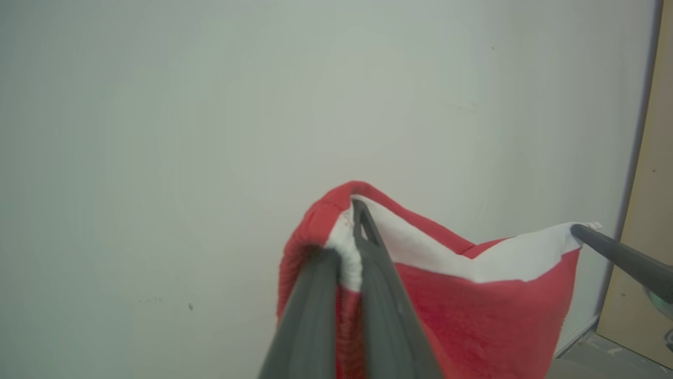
Is the pale wall near [211, 105] less than 20 cm out from the lens?

no

From the camera, how far is point [243, 138], in centimetres?

approximately 25.9 cm

camera to point [75, 13] distance pls
Answer in centimetres.

approximately 18.8 cm

